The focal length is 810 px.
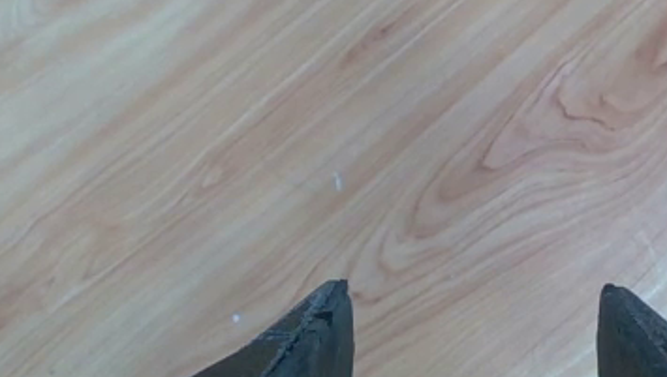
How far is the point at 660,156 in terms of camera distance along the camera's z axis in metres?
0.312

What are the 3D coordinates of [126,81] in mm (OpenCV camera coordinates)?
(-78, -41, 334)

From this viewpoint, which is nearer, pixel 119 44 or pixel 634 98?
pixel 634 98

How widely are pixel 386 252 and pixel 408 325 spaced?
2.9cm

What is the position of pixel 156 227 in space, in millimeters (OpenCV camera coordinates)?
(-65, 15, 324)

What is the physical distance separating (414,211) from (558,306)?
0.222ft

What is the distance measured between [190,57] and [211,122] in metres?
0.028

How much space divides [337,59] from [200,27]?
55 millimetres

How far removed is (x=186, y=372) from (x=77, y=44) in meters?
0.134

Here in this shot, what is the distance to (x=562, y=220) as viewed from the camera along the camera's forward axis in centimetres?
31.1

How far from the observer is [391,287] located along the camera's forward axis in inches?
12.31

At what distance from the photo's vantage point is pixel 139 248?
0.323 m

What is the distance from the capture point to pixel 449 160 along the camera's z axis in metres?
0.319

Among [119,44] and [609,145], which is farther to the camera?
[119,44]

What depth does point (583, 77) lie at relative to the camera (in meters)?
0.320

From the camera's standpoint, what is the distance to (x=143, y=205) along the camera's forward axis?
326 millimetres

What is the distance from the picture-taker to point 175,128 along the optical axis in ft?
1.081

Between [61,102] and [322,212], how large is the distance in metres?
0.109

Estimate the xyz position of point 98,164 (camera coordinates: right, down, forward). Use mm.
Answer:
(-87, -9, 330)

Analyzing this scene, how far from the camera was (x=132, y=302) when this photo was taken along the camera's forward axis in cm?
32.0
